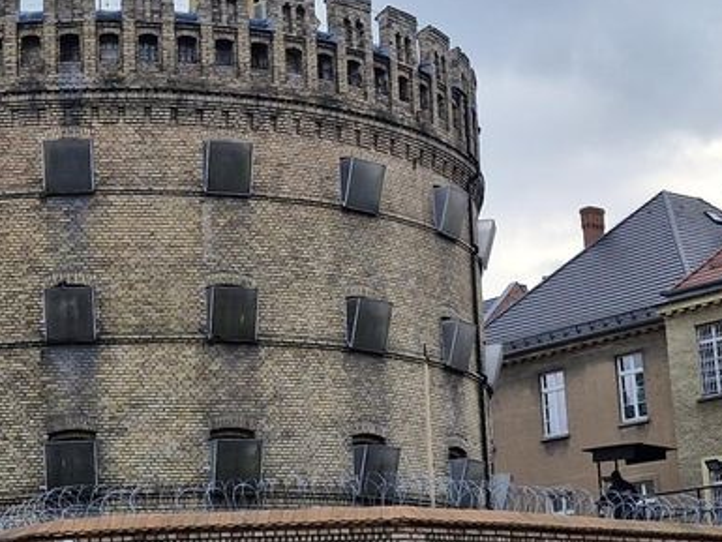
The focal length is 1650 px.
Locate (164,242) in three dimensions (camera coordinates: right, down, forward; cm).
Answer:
(-334, -48, 2792)

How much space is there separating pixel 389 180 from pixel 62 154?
616cm

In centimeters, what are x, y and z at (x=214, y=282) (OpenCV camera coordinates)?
(-248, 19, 2795)

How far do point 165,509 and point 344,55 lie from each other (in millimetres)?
8980

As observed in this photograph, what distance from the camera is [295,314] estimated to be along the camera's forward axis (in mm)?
28432

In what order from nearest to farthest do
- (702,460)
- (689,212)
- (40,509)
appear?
1. (40,509)
2. (702,460)
3. (689,212)

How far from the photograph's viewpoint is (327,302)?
2881cm

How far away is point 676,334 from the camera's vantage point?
1581 inches

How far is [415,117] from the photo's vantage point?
3144 centimetres

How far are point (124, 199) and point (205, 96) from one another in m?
2.39

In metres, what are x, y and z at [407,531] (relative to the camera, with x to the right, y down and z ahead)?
(0.51, 2.83, 17.95)

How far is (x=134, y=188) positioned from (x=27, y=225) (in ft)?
6.30

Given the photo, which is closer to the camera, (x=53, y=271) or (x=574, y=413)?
(x=53, y=271)

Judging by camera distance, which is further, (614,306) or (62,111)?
(614,306)

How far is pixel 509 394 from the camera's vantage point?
44.6 meters

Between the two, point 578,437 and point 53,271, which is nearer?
point 53,271

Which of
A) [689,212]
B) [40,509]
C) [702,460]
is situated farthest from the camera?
[689,212]

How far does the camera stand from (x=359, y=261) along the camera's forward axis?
2954 centimetres

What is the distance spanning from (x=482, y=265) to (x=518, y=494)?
4669 mm

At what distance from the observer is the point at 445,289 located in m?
31.4

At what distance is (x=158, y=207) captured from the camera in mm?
28039

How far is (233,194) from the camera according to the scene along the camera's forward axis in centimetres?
2848

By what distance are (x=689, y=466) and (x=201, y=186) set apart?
16.2 m
